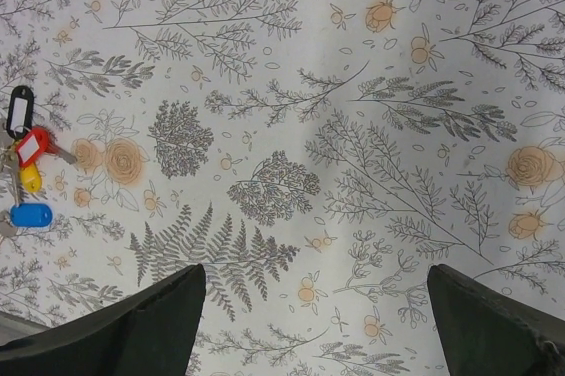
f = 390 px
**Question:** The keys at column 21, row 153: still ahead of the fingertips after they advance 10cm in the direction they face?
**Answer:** yes

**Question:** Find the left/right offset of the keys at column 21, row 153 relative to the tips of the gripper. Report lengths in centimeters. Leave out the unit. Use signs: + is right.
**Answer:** -27.3

